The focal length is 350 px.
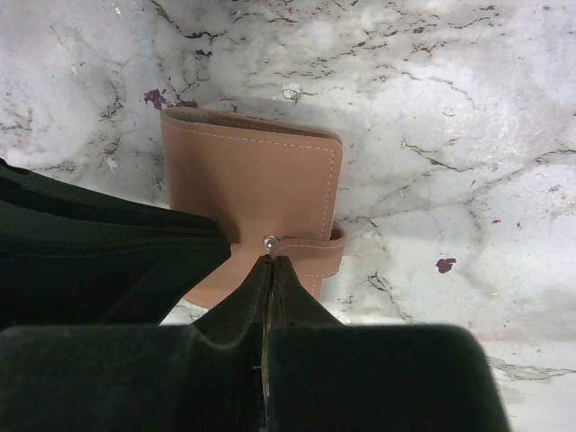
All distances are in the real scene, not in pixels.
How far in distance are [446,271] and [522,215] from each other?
0.041 m

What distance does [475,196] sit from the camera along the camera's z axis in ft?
0.479

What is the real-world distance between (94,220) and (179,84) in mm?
67

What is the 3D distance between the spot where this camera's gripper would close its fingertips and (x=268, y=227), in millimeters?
17

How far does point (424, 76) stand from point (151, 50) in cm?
10.8

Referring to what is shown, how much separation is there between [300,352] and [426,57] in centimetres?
12.4

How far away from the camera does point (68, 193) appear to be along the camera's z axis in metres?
0.118

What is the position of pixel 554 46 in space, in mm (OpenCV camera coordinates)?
(87, -56, 114)

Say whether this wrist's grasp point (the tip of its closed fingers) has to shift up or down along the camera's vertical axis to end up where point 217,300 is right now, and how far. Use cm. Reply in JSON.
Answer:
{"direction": "down", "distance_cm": 2.3}

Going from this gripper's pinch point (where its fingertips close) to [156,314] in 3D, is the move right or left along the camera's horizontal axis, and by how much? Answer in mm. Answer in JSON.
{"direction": "left", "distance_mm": 47}

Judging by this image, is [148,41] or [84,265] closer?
[84,265]

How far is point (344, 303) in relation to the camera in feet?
0.633

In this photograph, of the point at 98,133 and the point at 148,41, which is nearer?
the point at 148,41

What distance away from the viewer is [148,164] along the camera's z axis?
17.3 cm

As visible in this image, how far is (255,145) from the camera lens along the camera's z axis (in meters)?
0.135

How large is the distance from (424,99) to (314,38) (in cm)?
4.7

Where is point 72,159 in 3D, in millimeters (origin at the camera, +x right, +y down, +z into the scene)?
(-114, -31, 182)

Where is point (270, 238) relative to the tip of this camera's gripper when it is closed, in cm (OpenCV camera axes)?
(-0.3, -1.0, 0.8)

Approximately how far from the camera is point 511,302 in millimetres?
169

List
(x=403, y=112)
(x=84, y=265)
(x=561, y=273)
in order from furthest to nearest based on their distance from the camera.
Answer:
(x=561, y=273), (x=403, y=112), (x=84, y=265)

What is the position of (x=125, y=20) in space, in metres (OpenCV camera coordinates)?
(-0.066, -0.079, 0.140)

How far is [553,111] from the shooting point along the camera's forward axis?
124 mm

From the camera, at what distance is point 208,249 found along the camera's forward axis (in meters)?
0.144

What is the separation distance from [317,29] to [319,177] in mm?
54

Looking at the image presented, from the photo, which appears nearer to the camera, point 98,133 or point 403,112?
point 403,112

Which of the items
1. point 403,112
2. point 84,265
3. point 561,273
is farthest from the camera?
point 561,273

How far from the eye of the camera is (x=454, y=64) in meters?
0.123
